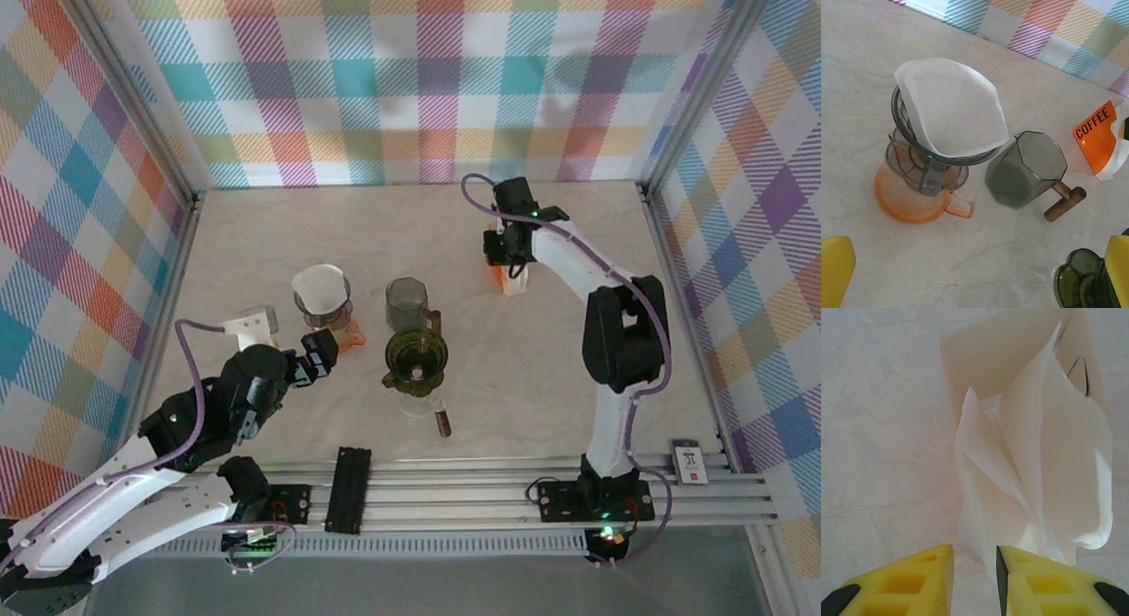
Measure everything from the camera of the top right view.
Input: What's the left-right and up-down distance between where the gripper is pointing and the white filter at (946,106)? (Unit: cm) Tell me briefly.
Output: 3.0cm left and 1.0cm up.
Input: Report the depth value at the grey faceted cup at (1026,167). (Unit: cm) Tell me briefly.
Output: Close to 32.6cm.
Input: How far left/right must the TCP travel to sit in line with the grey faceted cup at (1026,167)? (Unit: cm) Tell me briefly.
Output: Something like 6.3cm right.
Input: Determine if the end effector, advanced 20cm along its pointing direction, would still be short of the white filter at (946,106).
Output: No.
